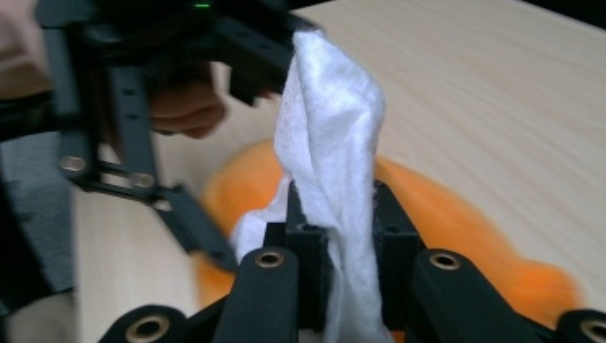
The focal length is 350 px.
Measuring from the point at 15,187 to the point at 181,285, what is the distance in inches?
55.28

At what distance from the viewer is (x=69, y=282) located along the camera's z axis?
3.173 ft

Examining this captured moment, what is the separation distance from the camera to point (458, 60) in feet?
1.310

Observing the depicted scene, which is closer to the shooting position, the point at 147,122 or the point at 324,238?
the point at 324,238

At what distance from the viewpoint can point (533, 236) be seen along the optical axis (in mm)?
232

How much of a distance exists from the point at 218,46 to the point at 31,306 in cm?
32.6

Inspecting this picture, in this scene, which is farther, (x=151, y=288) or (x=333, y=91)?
(x=151, y=288)

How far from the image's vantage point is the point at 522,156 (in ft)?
0.938

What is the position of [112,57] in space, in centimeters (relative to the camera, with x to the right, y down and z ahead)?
(-7.2, -4.3, 13.3)

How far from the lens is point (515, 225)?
0.239 metres

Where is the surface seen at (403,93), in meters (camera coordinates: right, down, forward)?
(0.102, -0.079, 0.359)

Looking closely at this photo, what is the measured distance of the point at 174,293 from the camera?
21.7 cm

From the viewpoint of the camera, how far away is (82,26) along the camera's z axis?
0.131m

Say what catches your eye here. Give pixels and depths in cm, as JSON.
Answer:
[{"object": "wipe", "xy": [333, 153], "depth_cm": 8.1}]

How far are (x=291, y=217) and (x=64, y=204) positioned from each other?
1368 millimetres

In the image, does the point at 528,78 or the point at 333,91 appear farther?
the point at 528,78

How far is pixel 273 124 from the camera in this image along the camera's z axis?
337 millimetres

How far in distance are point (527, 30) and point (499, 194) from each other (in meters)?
0.299
